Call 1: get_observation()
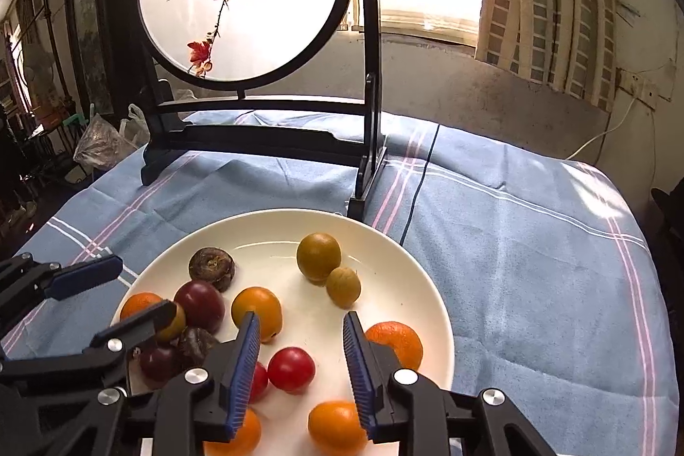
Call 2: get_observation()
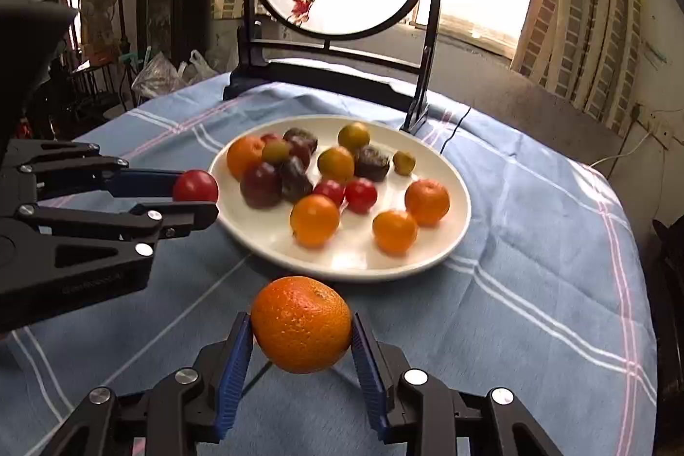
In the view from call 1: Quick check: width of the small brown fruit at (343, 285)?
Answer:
approx. 2.8 cm
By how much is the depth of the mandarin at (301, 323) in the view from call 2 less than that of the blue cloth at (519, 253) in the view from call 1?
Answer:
14.9 cm
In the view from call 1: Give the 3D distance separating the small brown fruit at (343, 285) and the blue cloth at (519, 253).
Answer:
approx. 20.4 cm
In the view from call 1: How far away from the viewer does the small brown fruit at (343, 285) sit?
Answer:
approx. 22.1 cm
